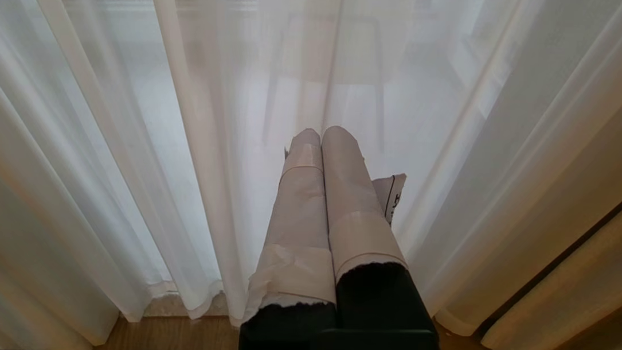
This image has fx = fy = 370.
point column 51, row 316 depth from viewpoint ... 76.2 centimeters
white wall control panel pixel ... white wall control panel not visible
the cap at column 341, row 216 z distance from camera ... cap not found
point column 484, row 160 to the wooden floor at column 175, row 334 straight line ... 88.9 centimeters
